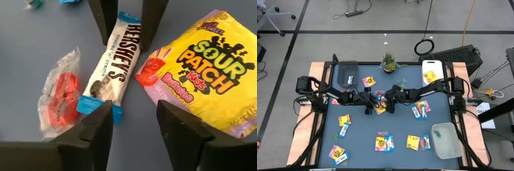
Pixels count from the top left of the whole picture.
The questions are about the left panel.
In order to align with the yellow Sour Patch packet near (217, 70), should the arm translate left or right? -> right
